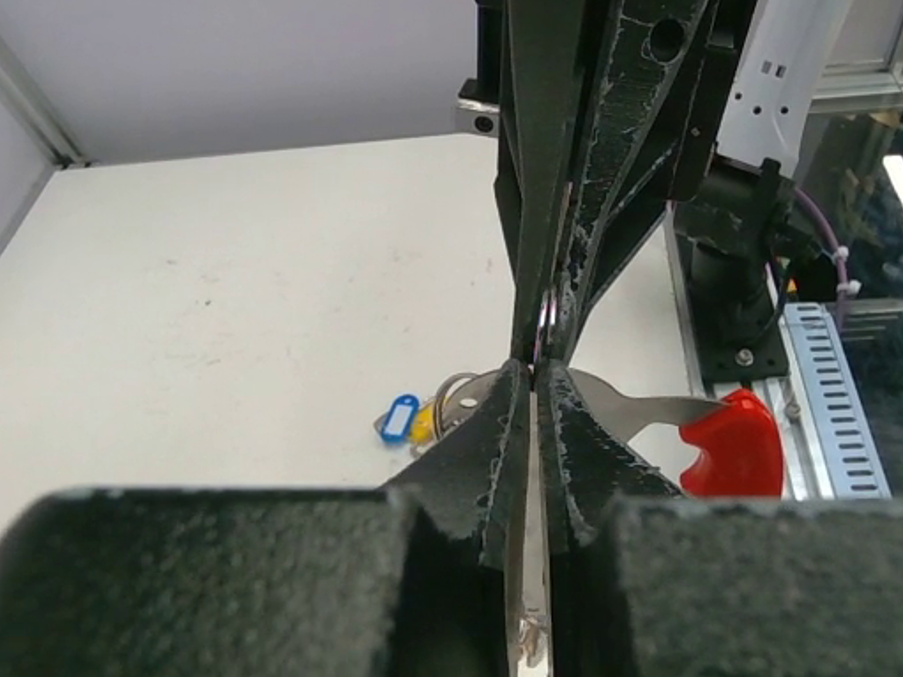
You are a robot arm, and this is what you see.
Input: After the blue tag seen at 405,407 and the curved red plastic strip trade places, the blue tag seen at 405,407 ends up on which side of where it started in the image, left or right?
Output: right
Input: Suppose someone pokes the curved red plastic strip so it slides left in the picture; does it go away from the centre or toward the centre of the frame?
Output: toward the centre
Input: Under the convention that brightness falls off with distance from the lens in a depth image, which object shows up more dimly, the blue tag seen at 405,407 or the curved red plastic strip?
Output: the blue tag
